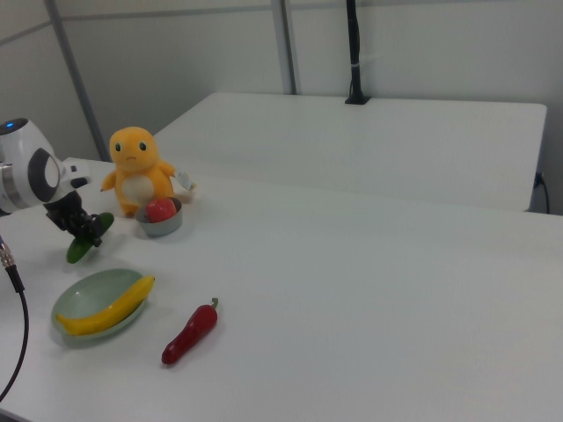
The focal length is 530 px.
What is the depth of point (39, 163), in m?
1.006
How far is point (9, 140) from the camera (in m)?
1.009
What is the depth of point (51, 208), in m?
1.154
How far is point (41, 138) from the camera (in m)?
1.065
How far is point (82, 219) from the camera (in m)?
1.197
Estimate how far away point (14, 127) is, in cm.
102.0
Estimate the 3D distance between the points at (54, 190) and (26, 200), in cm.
5.5
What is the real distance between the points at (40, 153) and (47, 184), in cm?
6.8
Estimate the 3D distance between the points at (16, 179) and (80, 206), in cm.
21.9
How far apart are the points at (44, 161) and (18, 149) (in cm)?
5.1
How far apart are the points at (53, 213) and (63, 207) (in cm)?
3.1
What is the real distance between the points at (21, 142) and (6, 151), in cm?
3.1
